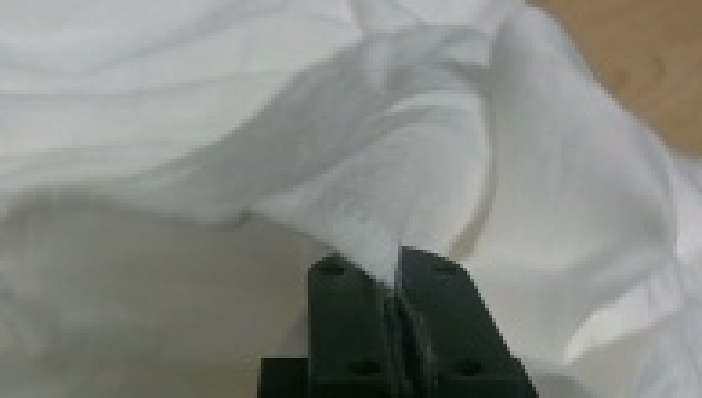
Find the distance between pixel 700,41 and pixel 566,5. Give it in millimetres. Approximately 81 mm.
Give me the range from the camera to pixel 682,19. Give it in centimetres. I'd say 43.4 cm.
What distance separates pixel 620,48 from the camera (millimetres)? I'd estimate 395 mm.
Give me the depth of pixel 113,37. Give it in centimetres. Its depth is about 23.7 cm.
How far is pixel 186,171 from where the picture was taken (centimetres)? It's roughly 21.1 cm from the lens.
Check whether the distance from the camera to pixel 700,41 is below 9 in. no
